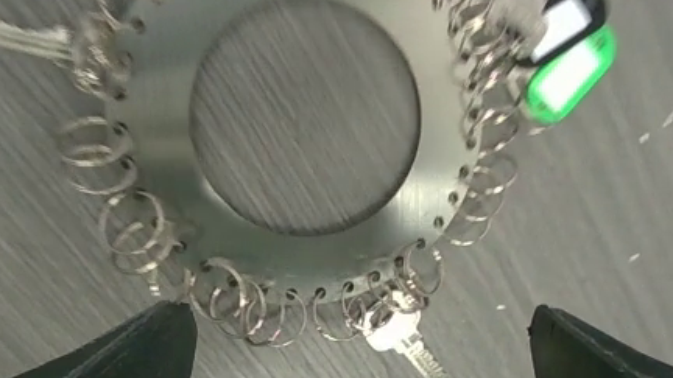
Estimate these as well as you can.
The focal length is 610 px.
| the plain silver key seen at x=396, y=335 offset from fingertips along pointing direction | 5.2 centimeters |
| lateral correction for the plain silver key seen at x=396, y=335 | right |
